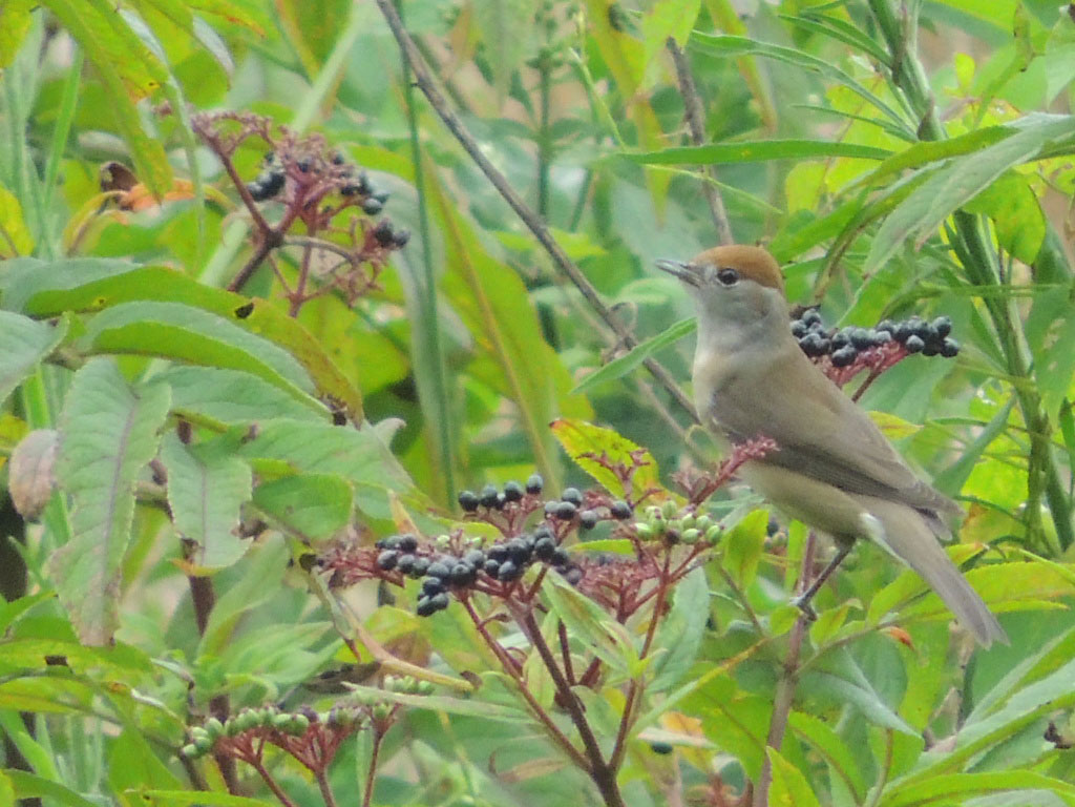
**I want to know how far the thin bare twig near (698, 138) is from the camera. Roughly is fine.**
About 653 millimeters

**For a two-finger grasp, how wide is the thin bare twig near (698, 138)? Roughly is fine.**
About 4 millimeters

